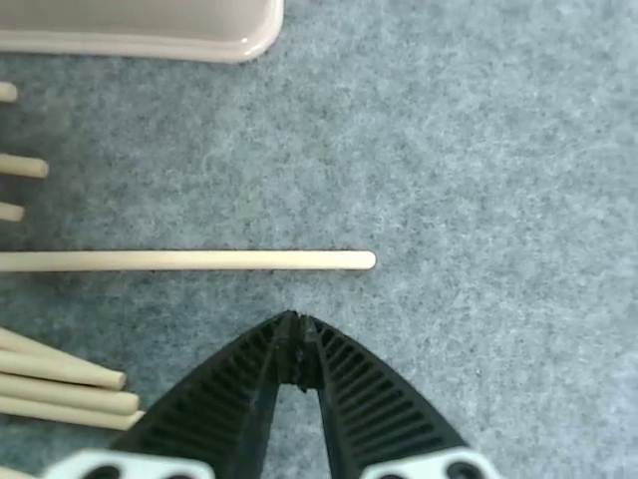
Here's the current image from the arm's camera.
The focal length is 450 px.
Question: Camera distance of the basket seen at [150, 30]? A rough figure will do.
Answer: 14 centimeters

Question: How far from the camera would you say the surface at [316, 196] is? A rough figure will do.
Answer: 14 centimeters

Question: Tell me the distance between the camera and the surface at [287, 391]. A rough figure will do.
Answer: 14 centimeters

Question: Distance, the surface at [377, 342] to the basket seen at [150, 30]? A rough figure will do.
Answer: 12 centimeters

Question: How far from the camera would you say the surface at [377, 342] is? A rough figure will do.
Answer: 14 centimeters

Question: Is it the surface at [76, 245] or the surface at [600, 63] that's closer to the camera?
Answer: the surface at [76, 245]

